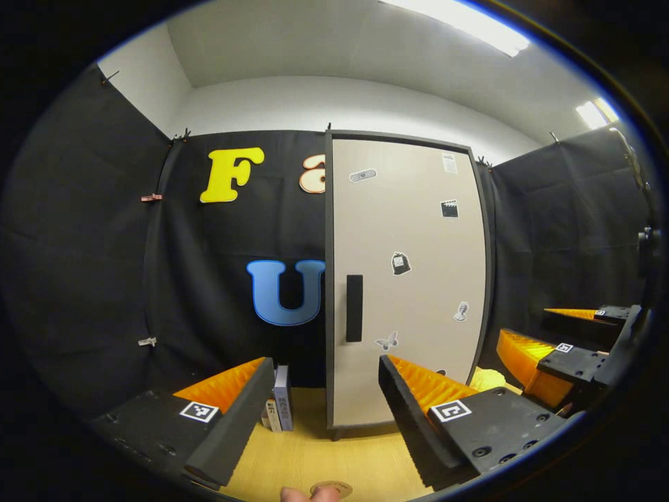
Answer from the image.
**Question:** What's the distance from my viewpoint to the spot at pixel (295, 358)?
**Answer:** approx. 822 millimetres

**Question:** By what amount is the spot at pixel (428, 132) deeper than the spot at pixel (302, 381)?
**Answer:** approx. 231 millimetres

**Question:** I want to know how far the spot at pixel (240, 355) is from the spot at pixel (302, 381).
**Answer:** approx. 296 millimetres

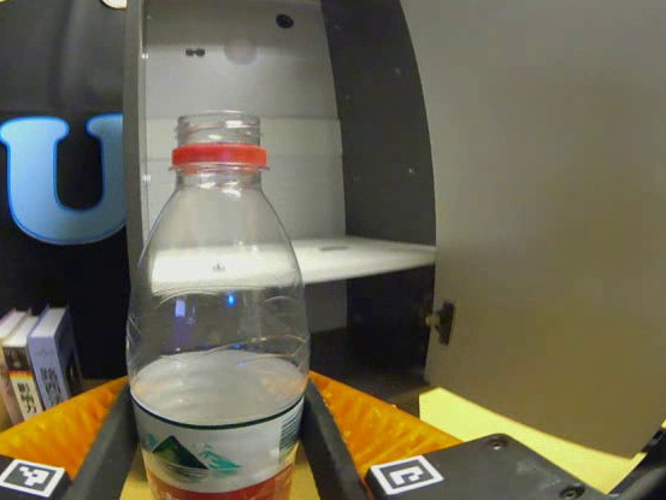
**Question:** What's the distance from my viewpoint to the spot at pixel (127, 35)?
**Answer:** approx. 267 millimetres

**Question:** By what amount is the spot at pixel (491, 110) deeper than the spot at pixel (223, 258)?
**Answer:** approx. 267 millimetres

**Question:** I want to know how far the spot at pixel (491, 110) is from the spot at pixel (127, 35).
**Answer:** approx. 383 millimetres

